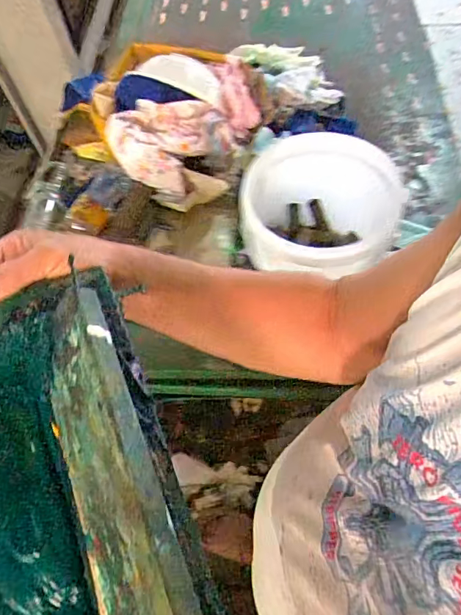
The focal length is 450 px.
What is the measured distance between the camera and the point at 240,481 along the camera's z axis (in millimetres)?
1481

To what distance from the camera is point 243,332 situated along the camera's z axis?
434 millimetres

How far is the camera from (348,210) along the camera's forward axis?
0.735 metres

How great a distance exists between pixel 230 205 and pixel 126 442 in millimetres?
570

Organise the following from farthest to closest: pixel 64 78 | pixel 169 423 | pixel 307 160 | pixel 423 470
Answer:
pixel 169 423 → pixel 64 78 → pixel 307 160 → pixel 423 470

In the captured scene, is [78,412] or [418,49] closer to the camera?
[78,412]

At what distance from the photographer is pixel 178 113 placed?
2.449 ft

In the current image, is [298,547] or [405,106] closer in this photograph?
[298,547]

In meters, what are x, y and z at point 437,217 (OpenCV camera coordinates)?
(0.354, -0.154, 0.773)

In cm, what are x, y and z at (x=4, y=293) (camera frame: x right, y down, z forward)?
(-17.8, -1.1, 35.5)

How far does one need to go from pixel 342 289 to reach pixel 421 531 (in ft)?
0.694

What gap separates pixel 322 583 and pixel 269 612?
13.5 centimetres

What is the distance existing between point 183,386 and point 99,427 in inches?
15.98

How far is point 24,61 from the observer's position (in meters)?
0.942

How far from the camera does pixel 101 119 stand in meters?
0.774

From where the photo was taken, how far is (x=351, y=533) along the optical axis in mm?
342

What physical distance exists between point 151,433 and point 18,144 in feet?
3.536

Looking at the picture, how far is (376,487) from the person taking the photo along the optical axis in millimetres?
323

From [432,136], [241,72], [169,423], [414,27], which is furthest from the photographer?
[169,423]

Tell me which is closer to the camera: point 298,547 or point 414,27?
point 298,547

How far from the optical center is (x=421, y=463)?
0.278 m

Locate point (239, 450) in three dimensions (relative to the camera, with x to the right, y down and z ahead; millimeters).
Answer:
(31, 485, 1536)

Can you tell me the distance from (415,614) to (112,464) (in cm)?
20.7
